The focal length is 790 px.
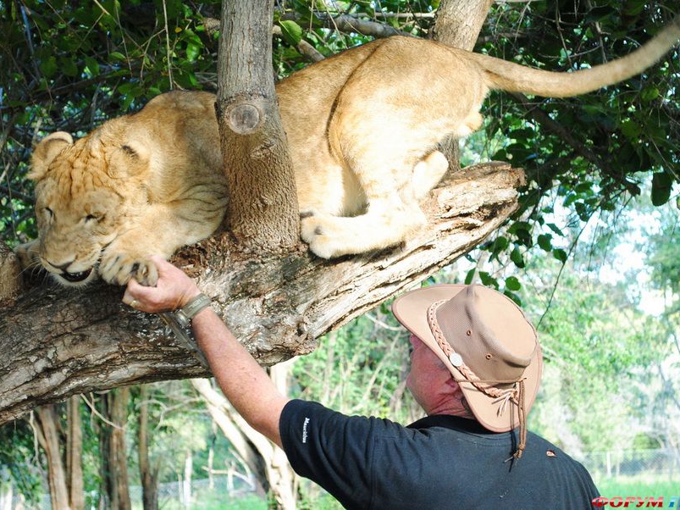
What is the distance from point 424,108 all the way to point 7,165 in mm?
2976

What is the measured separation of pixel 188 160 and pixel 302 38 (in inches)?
60.0

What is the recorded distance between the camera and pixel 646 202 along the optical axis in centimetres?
2312

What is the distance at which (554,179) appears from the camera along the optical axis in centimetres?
588

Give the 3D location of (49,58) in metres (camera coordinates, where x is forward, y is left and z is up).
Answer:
(4.16, 1.53, 1.03)

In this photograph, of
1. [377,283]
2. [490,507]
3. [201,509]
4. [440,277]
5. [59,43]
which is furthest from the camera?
[201,509]

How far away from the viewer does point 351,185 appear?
372 cm

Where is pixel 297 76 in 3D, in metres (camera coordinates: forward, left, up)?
(3.85, 0.21, 0.87)

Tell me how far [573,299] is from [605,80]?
15.2 m

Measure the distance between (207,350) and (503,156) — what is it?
11.4 feet

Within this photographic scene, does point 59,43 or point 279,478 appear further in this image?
point 279,478

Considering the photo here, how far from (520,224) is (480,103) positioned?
134 centimetres

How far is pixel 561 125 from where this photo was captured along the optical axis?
511 cm

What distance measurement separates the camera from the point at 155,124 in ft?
11.6

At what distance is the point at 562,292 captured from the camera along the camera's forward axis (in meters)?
17.6

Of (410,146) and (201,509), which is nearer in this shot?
(410,146)

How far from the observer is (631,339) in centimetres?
2499

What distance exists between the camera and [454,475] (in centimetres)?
199

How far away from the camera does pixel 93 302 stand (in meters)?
2.80

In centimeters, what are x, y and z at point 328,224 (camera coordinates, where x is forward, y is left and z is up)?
(313, 5, 12)

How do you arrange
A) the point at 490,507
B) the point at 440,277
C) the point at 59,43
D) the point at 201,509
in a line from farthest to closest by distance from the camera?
the point at 201,509
the point at 440,277
the point at 59,43
the point at 490,507

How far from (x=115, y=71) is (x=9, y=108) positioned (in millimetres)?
811

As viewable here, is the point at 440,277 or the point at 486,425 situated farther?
the point at 440,277
